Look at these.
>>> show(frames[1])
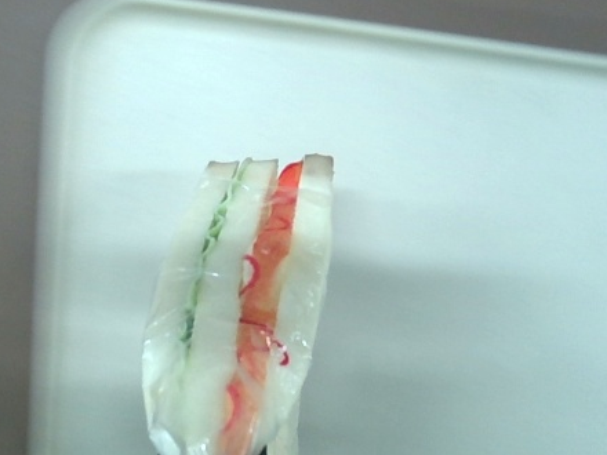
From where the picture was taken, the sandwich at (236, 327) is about 13 cm away.
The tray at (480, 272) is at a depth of 28 cm.
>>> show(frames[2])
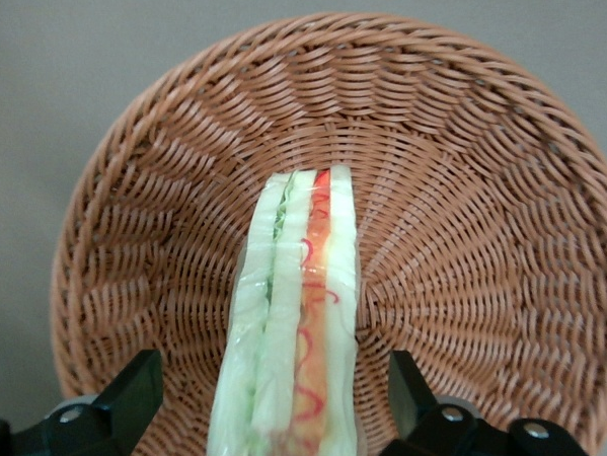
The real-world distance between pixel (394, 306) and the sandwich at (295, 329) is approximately 11 cm.
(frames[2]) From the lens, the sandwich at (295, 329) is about 14 cm away.
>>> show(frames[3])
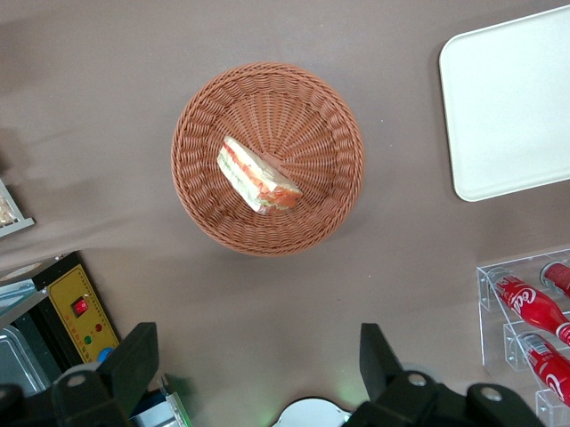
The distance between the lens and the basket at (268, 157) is 56 cm.
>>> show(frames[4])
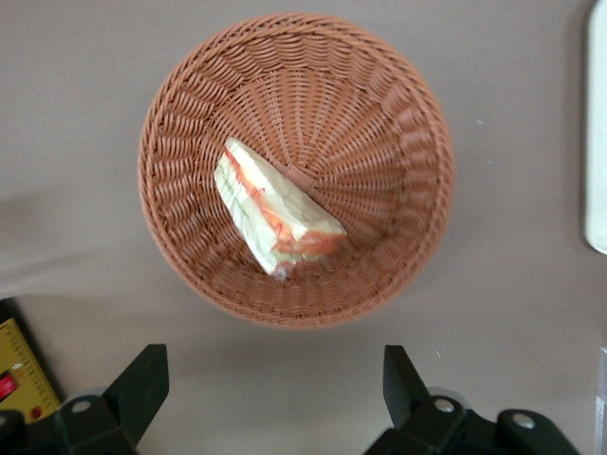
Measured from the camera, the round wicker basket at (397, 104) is 34 cm away.
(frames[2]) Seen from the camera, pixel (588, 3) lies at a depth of 23 cm.
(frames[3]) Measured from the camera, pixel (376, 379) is 12 cm away.
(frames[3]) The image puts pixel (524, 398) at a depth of 71 cm.
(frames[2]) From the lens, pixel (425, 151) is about 23 cm away.
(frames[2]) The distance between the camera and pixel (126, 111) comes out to 19 cm.
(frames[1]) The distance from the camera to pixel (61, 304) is 26 cm.
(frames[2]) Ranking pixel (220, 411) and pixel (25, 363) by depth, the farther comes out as pixel (25, 363).
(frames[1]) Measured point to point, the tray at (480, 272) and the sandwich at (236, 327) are 18 cm apart.
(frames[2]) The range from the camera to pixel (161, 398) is 15 cm.
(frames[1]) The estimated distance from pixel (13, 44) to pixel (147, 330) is 18 cm.
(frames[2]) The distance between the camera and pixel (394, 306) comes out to 24 cm.
